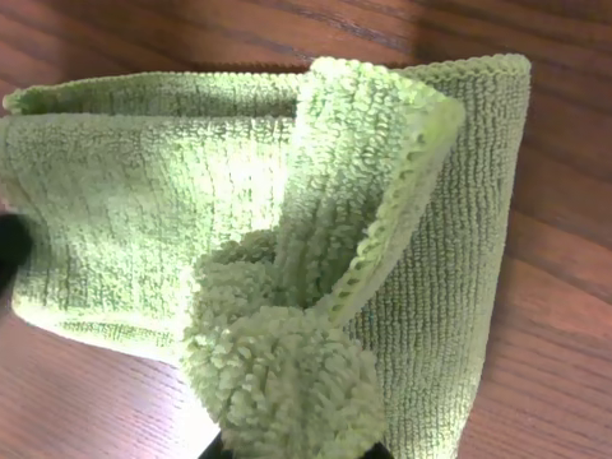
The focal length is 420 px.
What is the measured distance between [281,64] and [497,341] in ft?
0.393

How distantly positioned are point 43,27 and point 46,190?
0.067 m

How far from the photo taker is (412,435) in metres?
0.144

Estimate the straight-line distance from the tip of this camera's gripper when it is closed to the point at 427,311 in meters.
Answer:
0.056

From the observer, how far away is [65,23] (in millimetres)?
151

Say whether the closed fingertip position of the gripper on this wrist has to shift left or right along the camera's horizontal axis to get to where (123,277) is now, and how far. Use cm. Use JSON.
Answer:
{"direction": "left", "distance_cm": 6.3}

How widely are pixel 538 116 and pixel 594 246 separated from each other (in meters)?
0.044

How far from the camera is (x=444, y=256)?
0.413 ft

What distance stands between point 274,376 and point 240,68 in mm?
106

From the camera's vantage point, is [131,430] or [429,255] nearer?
[429,255]

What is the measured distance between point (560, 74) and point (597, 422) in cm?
11.6

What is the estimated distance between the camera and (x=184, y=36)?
0.466 ft

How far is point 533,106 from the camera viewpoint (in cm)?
12.4

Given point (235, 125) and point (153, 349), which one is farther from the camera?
point (153, 349)

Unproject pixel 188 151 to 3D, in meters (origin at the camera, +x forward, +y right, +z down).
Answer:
(0.132, -0.038, -0.025)

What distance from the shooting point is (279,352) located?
0.261 ft

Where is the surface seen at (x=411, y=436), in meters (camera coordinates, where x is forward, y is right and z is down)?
(0.144, 0.036, 0.071)

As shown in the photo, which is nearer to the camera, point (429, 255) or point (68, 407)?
point (429, 255)

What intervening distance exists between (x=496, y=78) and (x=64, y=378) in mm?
227

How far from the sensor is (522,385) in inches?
5.80

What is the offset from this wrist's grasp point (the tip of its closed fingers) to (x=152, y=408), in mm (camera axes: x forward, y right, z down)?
(98, -69, 51)

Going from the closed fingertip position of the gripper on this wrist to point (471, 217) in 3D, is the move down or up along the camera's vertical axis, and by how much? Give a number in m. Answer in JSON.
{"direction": "up", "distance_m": 0.038}

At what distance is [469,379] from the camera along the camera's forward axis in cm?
13.9

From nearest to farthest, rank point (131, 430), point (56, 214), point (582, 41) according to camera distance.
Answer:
point (582, 41) → point (56, 214) → point (131, 430)

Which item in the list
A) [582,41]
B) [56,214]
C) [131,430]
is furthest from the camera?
[131,430]

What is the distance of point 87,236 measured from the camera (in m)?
0.144

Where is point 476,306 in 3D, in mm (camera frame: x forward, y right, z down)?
(132, 53, 24)
